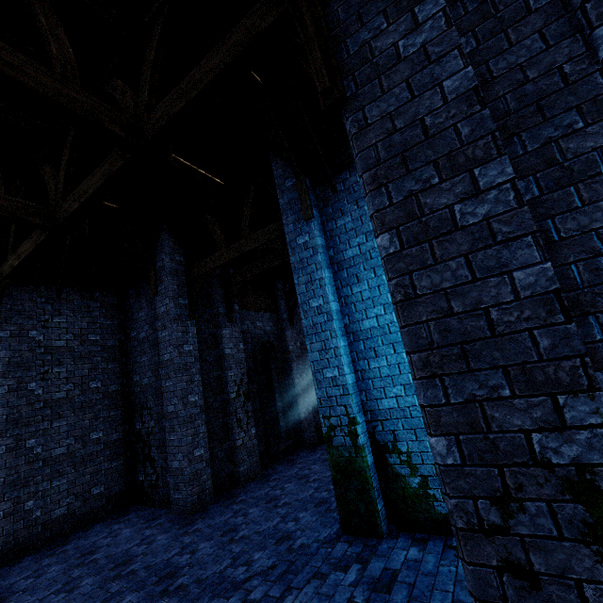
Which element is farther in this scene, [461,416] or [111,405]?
[111,405]

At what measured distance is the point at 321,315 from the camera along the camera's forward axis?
249 inches

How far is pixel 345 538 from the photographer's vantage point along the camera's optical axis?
5520 mm

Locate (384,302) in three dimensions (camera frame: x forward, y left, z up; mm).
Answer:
(5918, -1637, -28)

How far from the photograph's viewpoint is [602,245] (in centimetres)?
209

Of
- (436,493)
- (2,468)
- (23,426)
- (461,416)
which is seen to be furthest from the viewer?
(23,426)

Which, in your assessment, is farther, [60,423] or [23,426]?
[60,423]

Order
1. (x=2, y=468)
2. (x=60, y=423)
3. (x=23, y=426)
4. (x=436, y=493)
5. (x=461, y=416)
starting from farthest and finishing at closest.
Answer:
(x=60, y=423)
(x=23, y=426)
(x=2, y=468)
(x=436, y=493)
(x=461, y=416)

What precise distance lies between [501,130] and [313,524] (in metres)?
7.22

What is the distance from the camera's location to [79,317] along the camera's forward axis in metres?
9.95

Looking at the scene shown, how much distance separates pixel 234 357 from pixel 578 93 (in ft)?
33.3

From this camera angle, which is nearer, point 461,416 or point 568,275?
point 461,416

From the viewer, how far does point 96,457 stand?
30.4 feet

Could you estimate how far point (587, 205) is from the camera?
2156 mm

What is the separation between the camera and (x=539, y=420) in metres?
1.80

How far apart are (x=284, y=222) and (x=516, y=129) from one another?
16.9 ft

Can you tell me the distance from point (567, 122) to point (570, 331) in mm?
1651

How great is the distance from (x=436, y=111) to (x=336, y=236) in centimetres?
435

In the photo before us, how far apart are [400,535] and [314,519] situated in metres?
1.94

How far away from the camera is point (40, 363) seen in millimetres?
8789

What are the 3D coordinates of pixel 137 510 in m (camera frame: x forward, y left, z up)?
(9.09, 4.95, -6.29)

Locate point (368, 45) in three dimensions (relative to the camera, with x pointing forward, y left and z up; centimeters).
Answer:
(267, -60, 227)

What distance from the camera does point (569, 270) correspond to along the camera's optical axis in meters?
2.17
